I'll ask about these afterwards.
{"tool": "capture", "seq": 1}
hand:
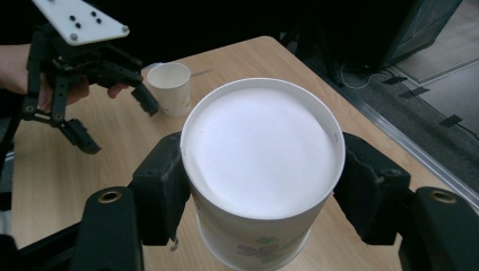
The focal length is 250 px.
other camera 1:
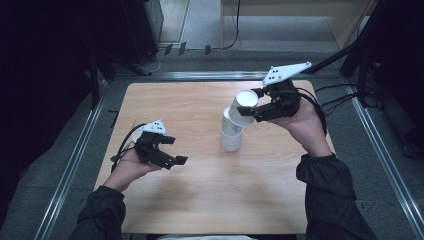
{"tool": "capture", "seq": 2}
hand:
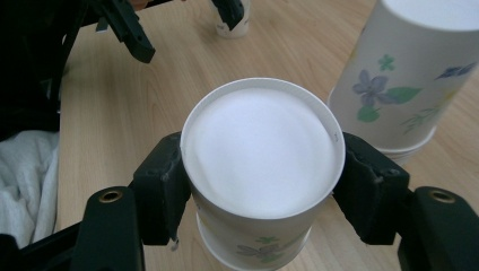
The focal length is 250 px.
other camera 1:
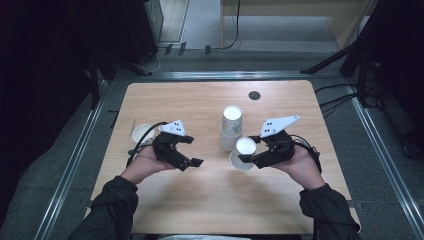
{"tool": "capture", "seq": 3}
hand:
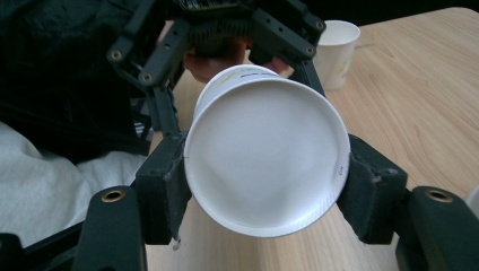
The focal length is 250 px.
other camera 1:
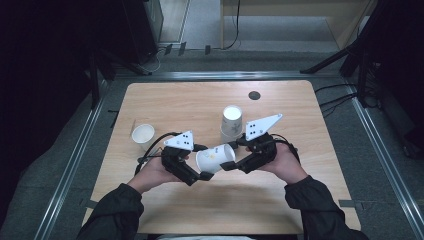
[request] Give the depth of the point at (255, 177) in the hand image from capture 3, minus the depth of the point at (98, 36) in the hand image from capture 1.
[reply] -15.3 centimetres
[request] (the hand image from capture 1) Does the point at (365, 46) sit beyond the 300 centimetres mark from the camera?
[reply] no
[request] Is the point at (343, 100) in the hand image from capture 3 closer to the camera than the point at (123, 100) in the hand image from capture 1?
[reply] yes
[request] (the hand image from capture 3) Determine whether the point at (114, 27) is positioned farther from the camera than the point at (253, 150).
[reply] yes
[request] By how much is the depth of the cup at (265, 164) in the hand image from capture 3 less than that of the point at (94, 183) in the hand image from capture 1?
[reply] 30.0 centimetres
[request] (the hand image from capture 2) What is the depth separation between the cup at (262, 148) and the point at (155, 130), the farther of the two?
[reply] 22.8 centimetres
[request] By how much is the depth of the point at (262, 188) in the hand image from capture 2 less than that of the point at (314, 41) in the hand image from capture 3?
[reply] 10.0 centimetres
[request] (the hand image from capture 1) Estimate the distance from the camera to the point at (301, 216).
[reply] 6.8 centimetres
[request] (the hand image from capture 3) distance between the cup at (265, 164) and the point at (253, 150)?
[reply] 0.6 centimetres
